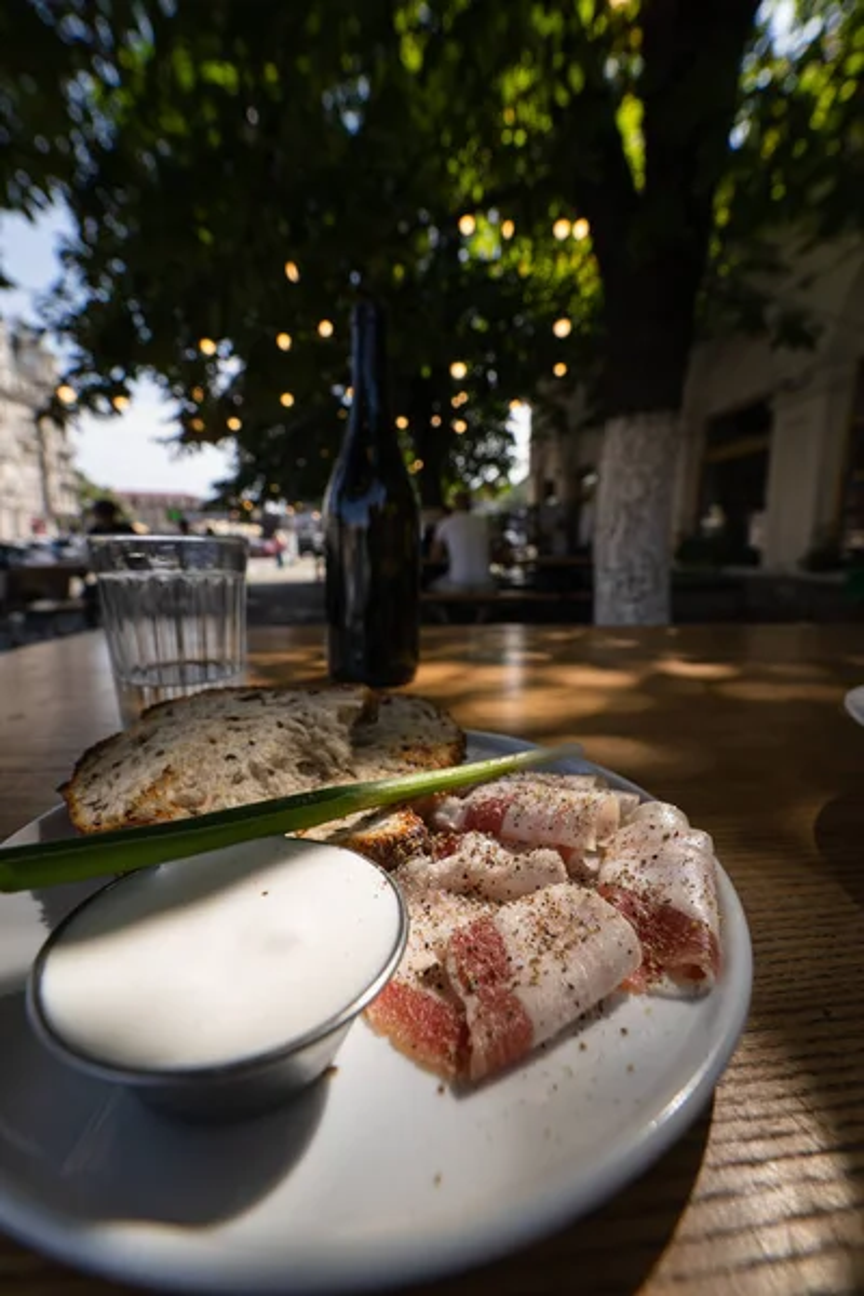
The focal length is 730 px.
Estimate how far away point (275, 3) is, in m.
0.59
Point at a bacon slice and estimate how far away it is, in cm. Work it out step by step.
Position in the image: (536, 970)
Edges: (467, 1027), (612, 908)
Apparent span = √((612 − 467)² + (1027 − 908)²) = 188 px
Physical span ≈ 3.9 cm
Depth = focal length × physical span / apparent span = 730 × 3.9 / 188 = 15.1 cm
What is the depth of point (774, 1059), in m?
0.15
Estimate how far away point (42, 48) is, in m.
0.57
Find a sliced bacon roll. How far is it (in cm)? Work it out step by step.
Position in the image: (538, 817)
Edges: (435, 806), (621, 824)
Apparent span = √((621 − 435)² + (824 − 806)²) = 187 px
Physical span ≈ 5.4 cm
Depth = focal length × physical span / apparent span = 730 × 5.4 / 187 = 21.1 cm
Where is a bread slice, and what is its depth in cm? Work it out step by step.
Position in the image: (260, 754)
Edges: (61, 789), (459, 729)
Apparent span = √((459 − 61)² + (789 − 729)²) = 402 px
Physical span ≈ 14.4 cm
Depth = focal length × physical span / apparent span = 730 × 14.4 / 402 = 26.1 cm
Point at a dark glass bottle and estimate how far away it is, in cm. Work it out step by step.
Position in the image: (372, 530)
Edges: (368, 301), (372, 685)
Apparent span = √((372 − 368)² + (685 − 301)²) = 384 px
Physical span ≈ 24.3 cm
Depth = focal length × physical span / apparent span = 730 × 24.3 / 384 = 46.2 cm
